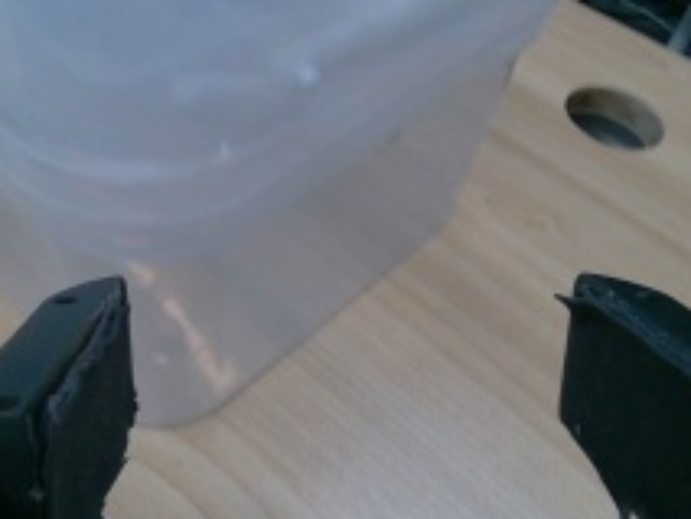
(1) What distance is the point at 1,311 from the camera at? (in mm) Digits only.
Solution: 236
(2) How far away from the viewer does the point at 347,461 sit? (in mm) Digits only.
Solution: 223
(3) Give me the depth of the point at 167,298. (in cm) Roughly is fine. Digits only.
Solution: 18
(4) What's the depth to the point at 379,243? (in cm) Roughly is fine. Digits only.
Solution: 26
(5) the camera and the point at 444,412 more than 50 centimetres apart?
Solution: Nope
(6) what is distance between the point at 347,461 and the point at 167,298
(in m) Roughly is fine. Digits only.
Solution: 0.08
